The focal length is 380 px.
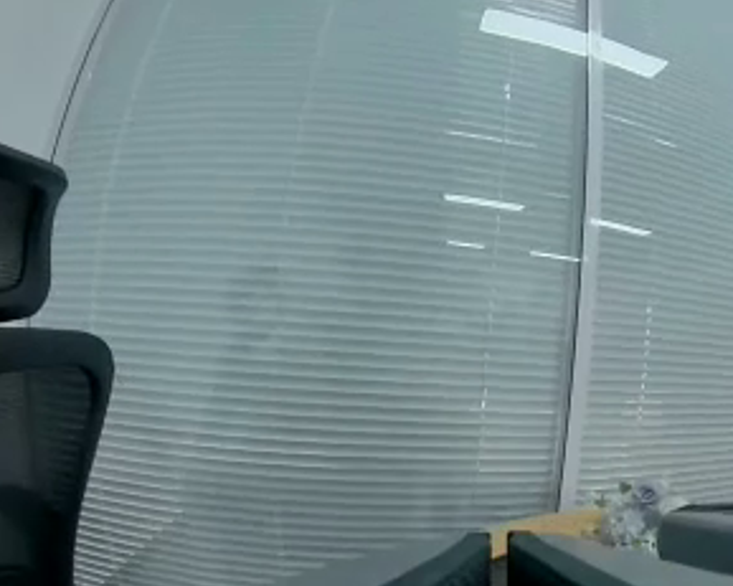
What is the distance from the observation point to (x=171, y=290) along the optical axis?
691 millimetres

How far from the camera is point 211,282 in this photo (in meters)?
0.684

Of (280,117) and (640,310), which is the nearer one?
(640,310)

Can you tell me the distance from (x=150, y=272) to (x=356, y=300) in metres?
0.374

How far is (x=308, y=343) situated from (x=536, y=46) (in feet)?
2.374

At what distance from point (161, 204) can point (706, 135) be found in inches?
44.17

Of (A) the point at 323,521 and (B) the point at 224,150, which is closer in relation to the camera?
(A) the point at 323,521

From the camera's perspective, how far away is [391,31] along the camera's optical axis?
708 millimetres

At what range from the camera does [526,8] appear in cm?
69.2

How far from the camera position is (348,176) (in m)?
0.681

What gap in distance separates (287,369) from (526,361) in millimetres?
408

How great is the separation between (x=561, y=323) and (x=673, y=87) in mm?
628

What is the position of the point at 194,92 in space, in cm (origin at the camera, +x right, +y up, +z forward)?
(-34.2, 37.9, 72.9)

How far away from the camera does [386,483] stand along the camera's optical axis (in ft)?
2.039

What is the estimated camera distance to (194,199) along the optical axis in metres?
0.704

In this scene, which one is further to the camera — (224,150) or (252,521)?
(224,150)

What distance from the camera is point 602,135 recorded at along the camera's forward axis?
0.643 m

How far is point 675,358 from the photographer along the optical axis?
58.0 cm

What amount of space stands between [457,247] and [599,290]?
276 mm

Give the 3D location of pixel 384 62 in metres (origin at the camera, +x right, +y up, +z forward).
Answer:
(0.012, 0.434, 0.701)

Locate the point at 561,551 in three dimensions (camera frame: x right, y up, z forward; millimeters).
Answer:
(44, -64, 72)
